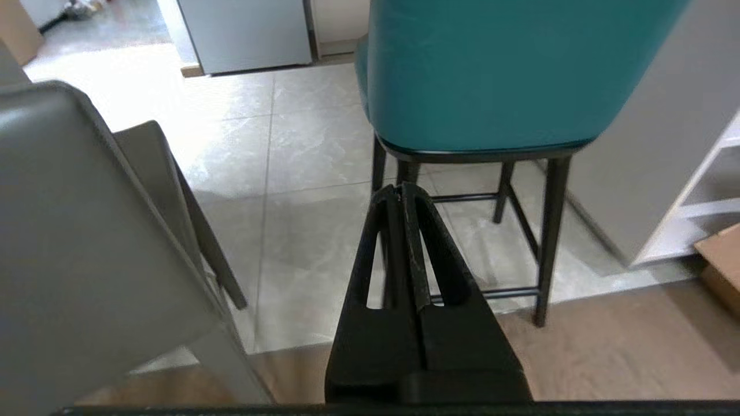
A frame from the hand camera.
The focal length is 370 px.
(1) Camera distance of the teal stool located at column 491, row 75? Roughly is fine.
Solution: Roughly 17 in.
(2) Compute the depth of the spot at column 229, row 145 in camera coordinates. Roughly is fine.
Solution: Roughly 61 in.
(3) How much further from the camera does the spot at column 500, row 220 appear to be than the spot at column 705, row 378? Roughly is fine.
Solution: Roughly 14 in.
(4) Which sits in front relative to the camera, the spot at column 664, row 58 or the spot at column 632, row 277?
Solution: The spot at column 664, row 58.
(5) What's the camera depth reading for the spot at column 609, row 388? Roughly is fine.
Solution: Roughly 32 in.
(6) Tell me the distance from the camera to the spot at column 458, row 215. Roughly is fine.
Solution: Roughly 48 in.
